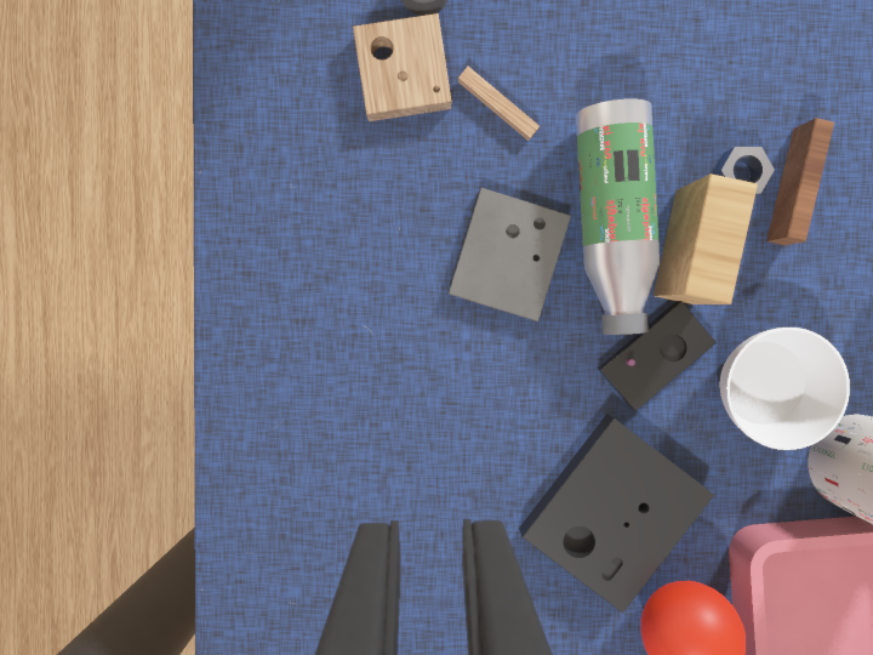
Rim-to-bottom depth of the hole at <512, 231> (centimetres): 0.4 cm
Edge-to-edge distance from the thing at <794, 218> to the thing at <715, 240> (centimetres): 4.1 cm
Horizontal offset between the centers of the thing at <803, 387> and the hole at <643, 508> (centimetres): 12.5 cm
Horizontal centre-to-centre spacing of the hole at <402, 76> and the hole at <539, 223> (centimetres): 13.9 cm
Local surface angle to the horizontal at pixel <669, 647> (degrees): 47 degrees
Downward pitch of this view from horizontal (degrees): 88 degrees
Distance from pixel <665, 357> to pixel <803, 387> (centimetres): 10.2 cm
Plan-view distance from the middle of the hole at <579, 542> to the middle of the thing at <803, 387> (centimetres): 17.5 cm
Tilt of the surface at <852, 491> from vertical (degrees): 1 degree
